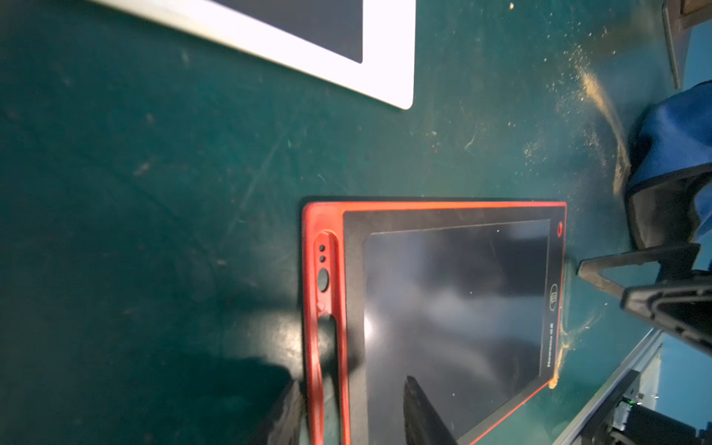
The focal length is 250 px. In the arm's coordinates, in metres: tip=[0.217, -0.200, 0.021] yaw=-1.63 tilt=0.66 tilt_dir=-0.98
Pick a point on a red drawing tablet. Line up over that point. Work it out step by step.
Red drawing tablet: at (434, 280)
Where the gripper would land: (342, 371)
Error right in the image ≈ 0.053 m
Error up in the image ≈ 0.028 m
Image right, in the arm's axes = (cos(yaw), sin(yaw)) = (cos(-1.63), sin(-1.63)) = (-0.059, -0.998)
Image up, in the arm's axes = (-sin(yaw), cos(yaw)) = (0.998, -0.059)
Move = error right × image right + error up × image up = 0.053 × (-0.059, -0.998) + 0.028 × (0.998, -0.059) = (0.025, -0.055) m
New position = tip + move = (0.217, -0.200) + (0.025, -0.055) = (0.242, -0.255) m
Length of the move = √(0.025² + (-0.055)²) = 0.060 m
Already lined up (within 0.02 m)? 0.060 ≥ 0.02, so no
